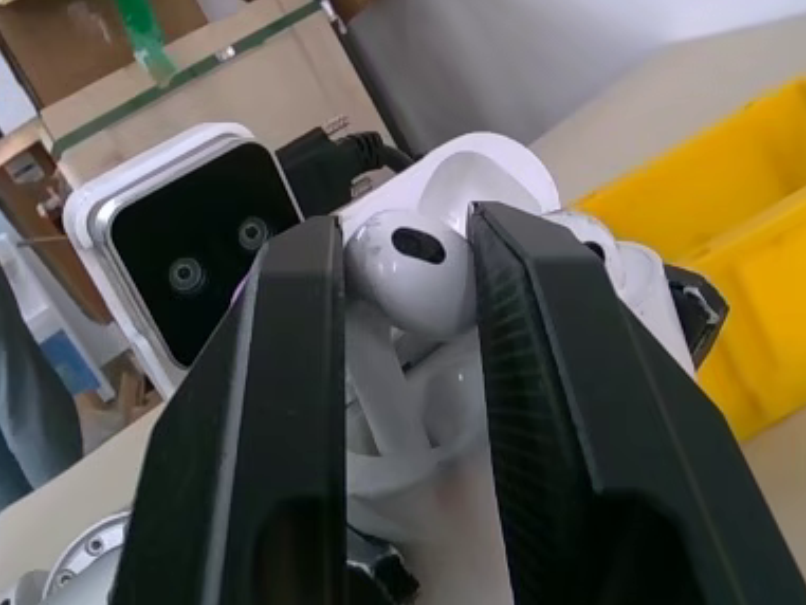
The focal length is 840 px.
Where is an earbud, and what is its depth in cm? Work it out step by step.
Pixel: (407, 263)
Edges: (385, 314), (452, 230)
Span in pixels = √((452 - 385)² + (314 - 230)²) = 107 px
Real span ≈ 1.3 cm
Distance from the camera = focal length × real span / span in pixels = 840 × 1.3 / 107 = 10.2 cm
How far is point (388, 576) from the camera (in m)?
0.103
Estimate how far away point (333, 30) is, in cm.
120.1
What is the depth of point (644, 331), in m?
0.070
